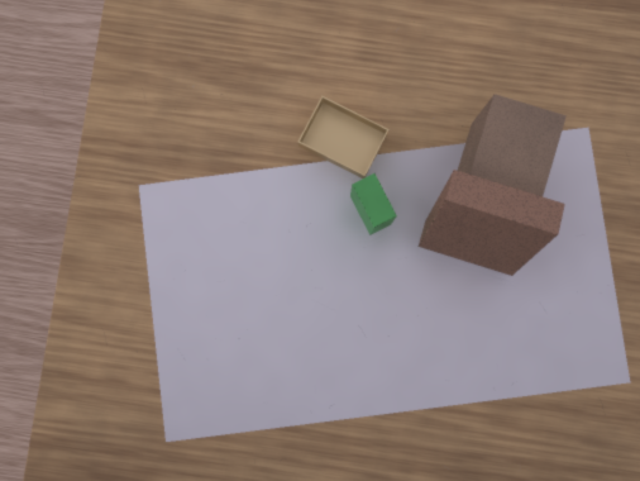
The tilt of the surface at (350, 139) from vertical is 90°.
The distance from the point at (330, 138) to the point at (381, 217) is 152 millimetres.
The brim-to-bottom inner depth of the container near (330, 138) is 22 millimetres.
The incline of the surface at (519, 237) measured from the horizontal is 76°.
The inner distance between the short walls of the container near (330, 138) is 87 millimetres.
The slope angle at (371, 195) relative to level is 0°.
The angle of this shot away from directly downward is 5°.
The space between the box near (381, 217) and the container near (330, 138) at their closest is 11 millimetres.
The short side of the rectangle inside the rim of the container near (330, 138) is 60 millimetres.
